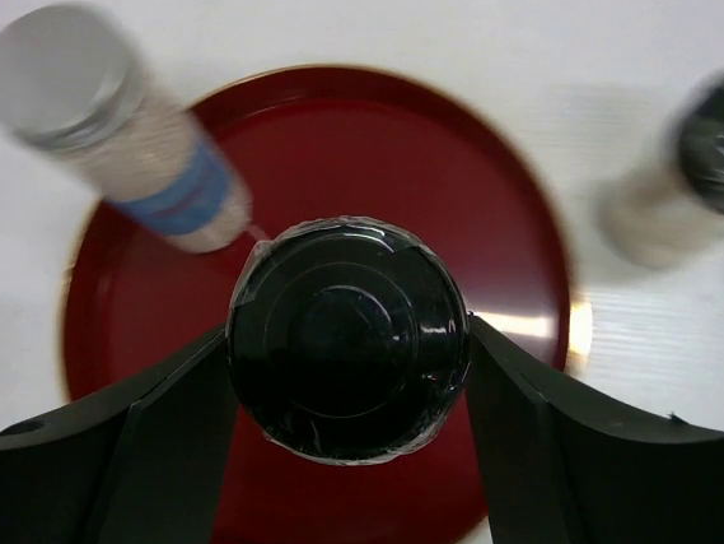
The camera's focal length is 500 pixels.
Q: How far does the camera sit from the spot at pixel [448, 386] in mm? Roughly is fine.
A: 117
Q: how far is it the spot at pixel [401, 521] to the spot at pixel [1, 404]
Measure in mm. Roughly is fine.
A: 257
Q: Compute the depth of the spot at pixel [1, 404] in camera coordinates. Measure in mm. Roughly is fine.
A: 315
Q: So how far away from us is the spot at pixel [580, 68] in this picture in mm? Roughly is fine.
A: 334
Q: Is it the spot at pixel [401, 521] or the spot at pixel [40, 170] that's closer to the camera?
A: spot at pixel [401, 521]
